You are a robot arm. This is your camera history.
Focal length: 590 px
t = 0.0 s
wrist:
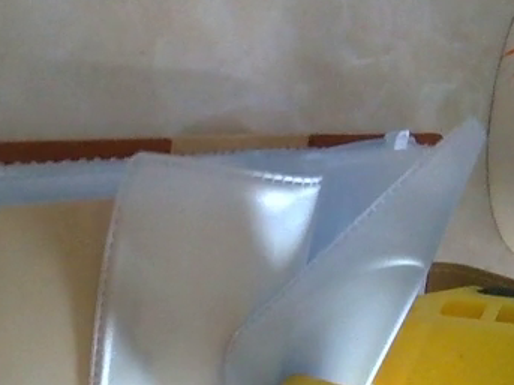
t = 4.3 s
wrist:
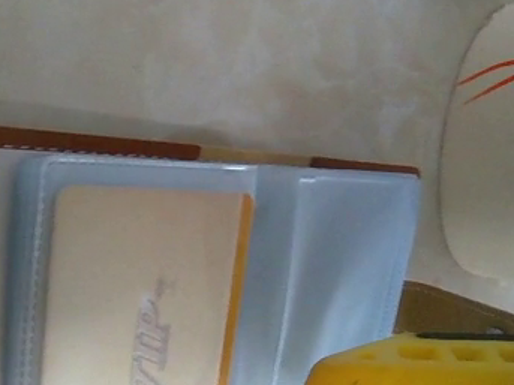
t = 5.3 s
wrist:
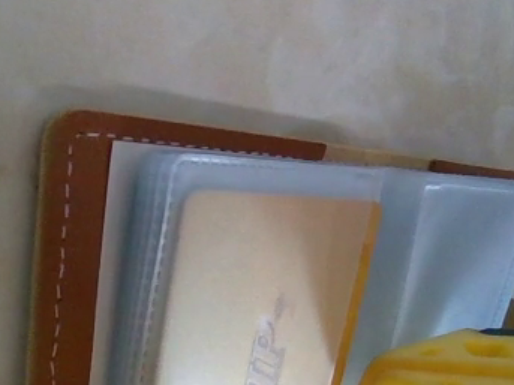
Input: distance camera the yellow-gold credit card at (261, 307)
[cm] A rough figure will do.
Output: Around 10 centimeters
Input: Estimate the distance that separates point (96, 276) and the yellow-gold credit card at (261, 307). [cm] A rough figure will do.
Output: Around 3 centimeters
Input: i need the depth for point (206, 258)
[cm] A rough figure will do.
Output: Around 9 centimeters
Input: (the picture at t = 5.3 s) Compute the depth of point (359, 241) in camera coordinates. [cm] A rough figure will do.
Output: Around 12 centimeters
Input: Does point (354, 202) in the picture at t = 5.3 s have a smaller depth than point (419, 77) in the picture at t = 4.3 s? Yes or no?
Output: Yes
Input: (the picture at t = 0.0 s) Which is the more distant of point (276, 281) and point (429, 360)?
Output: Point (429, 360)
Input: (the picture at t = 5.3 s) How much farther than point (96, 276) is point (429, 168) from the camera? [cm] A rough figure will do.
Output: Around 8 centimeters
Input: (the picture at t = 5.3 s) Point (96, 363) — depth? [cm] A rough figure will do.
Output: Around 9 centimeters
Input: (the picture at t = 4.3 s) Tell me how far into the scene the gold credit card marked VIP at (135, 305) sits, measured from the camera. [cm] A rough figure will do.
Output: Around 12 centimeters
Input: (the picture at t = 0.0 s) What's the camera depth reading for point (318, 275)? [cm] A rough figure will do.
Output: Around 13 centimeters
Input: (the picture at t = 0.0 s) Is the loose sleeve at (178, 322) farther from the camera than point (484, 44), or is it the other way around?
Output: Point (484, 44)
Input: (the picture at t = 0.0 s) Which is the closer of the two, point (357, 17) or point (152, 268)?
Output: Point (152, 268)
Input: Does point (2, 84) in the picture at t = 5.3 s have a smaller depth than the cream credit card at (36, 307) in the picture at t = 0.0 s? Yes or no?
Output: Yes
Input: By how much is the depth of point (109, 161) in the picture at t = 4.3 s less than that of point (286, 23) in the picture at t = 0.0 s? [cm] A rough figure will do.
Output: 3 centimeters
